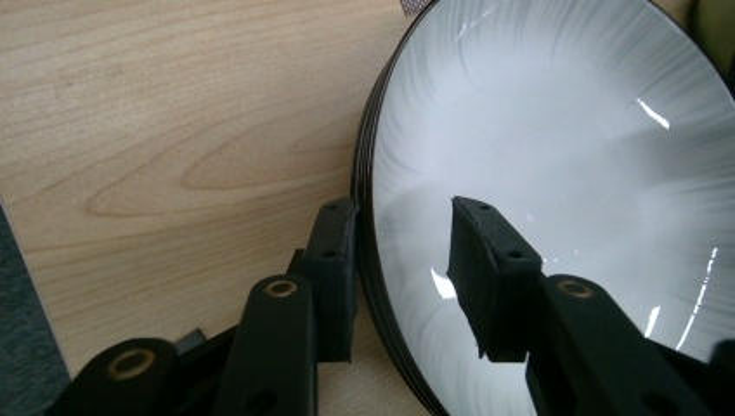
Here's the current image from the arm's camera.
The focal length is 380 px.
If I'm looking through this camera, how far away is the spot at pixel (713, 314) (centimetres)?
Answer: 16.4 cm
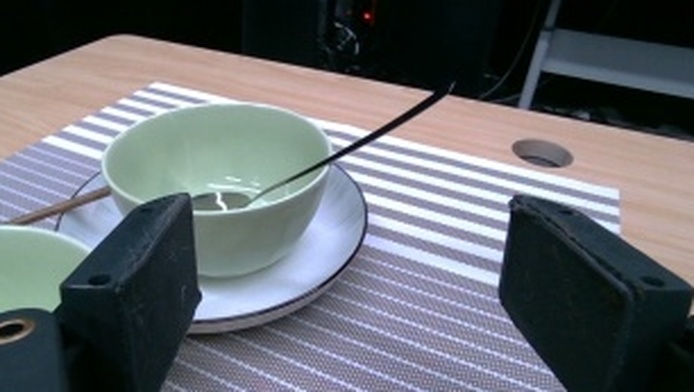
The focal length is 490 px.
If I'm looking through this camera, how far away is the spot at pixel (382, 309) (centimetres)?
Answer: 27.2 cm
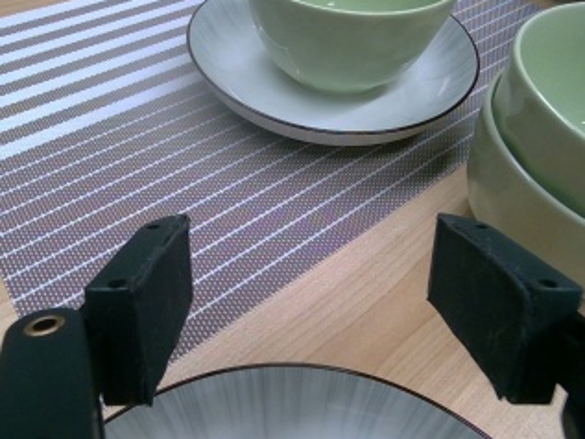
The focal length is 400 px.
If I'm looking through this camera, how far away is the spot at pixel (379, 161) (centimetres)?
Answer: 23.5 cm
